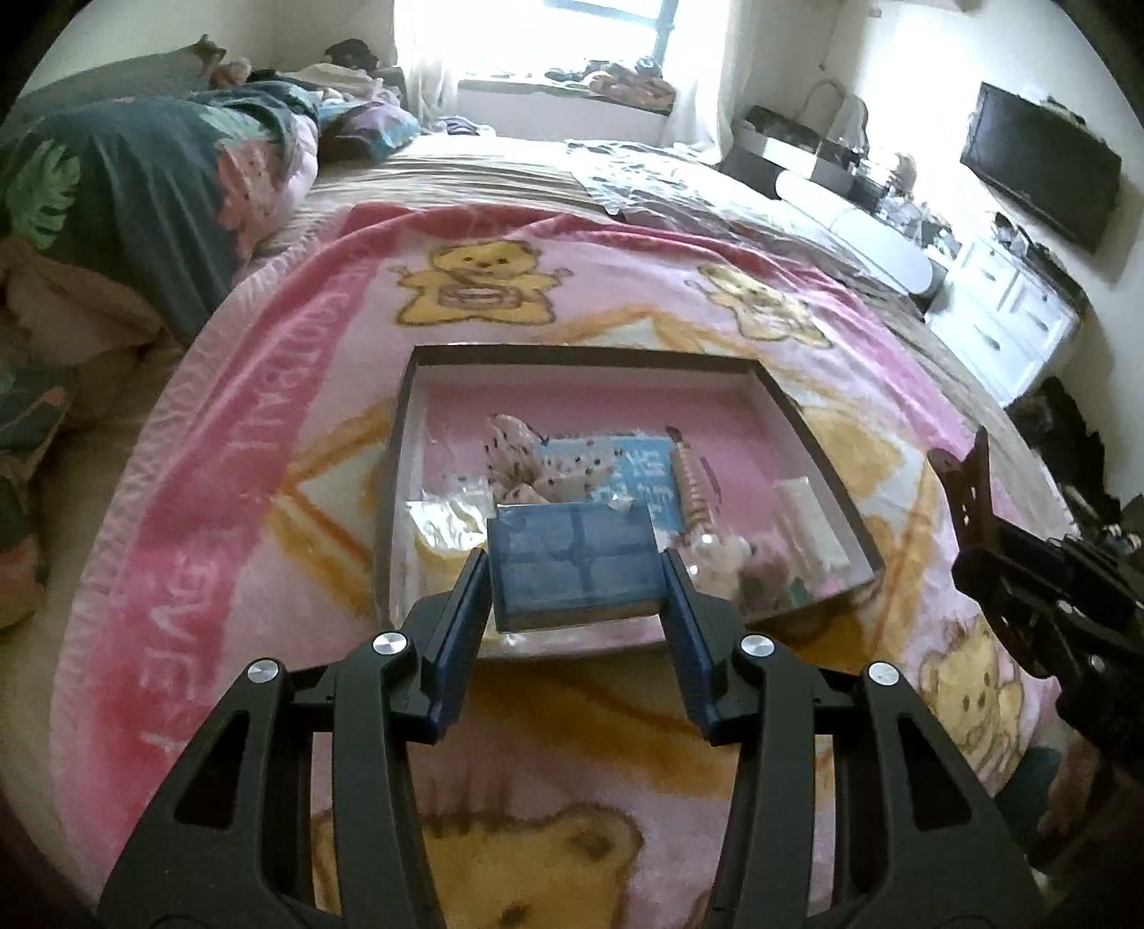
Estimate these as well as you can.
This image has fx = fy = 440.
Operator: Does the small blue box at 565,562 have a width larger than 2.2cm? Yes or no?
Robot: Yes.
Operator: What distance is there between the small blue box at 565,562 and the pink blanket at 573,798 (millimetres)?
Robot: They're about 142mm apart.
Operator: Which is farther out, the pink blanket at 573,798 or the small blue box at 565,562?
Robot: It would be the pink blanket.
